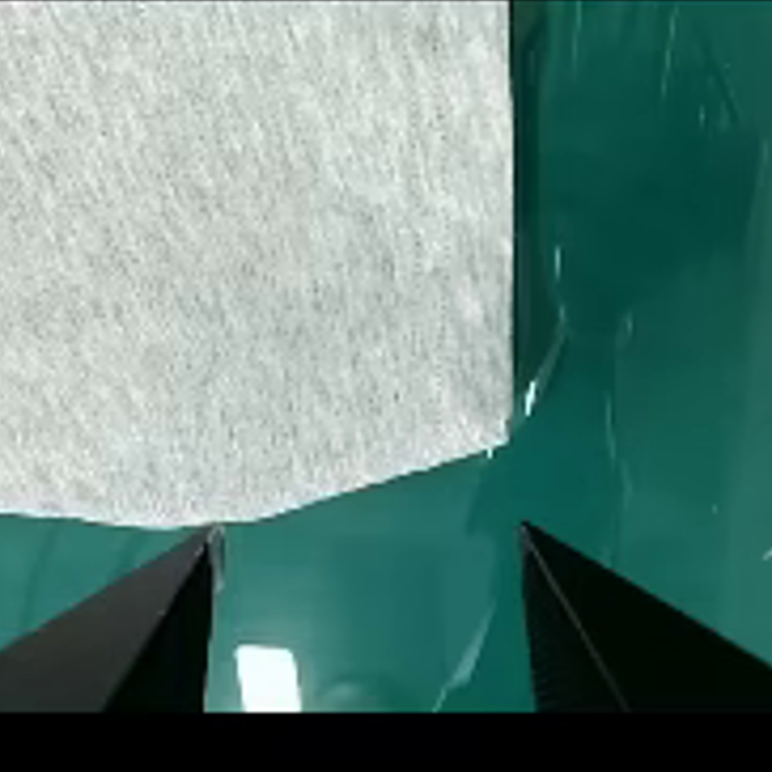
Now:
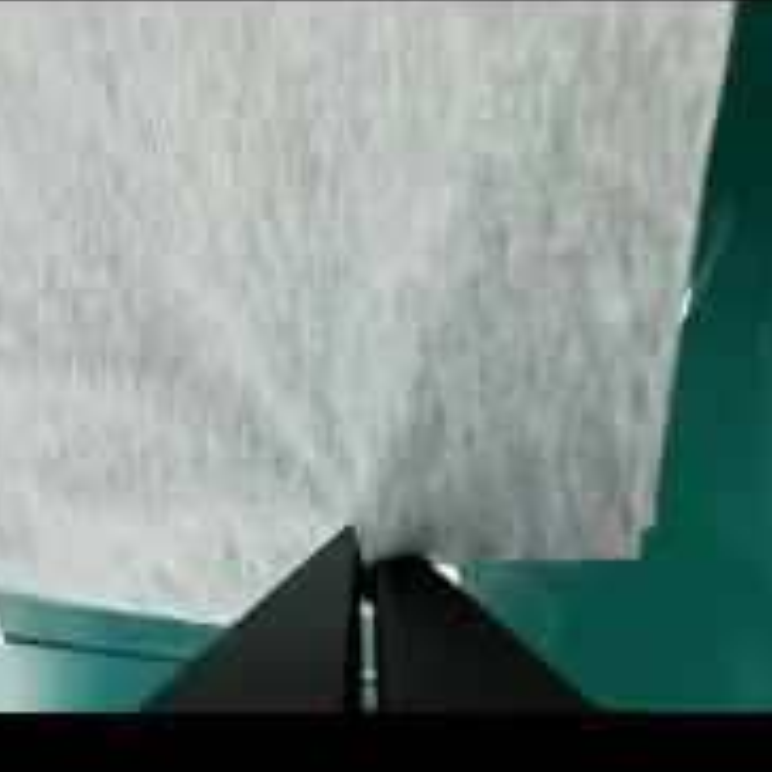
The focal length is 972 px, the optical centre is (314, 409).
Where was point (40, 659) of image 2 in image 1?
out of view
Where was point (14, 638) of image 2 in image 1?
out of view
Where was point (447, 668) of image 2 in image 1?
on the gripper
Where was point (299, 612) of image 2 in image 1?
on the gripper
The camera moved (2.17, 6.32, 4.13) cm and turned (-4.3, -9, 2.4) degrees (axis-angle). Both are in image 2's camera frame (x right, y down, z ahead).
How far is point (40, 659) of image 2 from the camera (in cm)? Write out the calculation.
Match in image 1: out of view, so can't triangulate
Estimated depth: about 35.3 cm
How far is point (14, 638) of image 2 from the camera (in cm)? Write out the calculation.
Match in image 1: out of view, so can't triangulate
Estimated depth: about 35.2 cm
